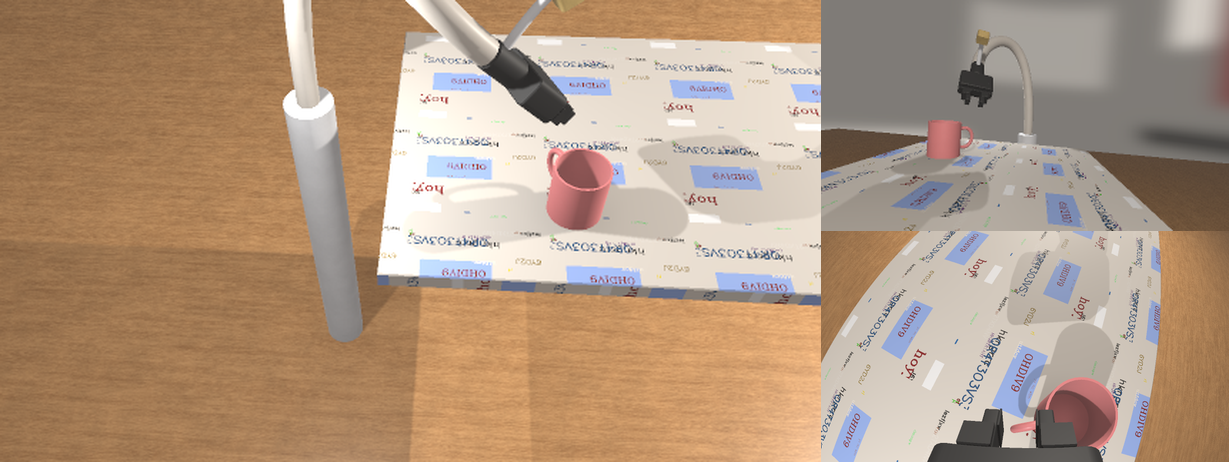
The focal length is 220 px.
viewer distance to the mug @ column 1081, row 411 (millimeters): 318
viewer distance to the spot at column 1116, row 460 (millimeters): 294
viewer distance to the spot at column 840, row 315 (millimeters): 1135
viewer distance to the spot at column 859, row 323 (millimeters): 341
